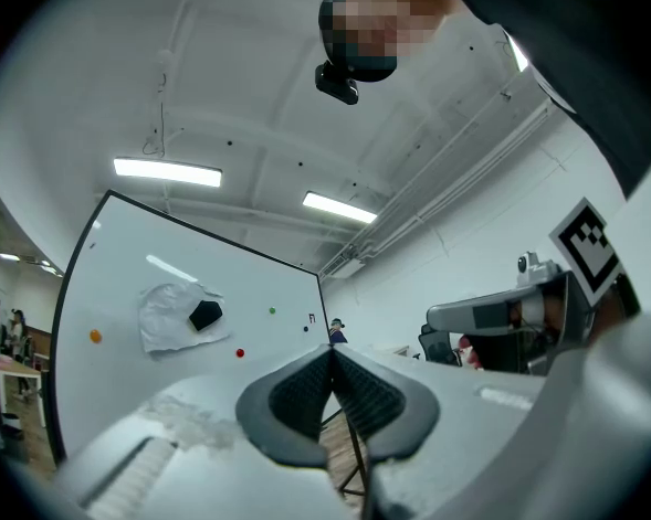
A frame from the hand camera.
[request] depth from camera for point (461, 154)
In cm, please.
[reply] Depth: 220.6 cm.
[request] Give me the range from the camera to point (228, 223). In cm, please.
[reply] Its depth is about 280.1 cm.
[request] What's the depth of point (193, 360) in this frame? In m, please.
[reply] Depth: 0.385 m.
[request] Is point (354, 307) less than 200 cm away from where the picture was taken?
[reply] No
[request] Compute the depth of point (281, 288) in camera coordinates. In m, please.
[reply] Somewhere near 0.858 m.
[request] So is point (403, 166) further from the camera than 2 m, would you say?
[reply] Yes
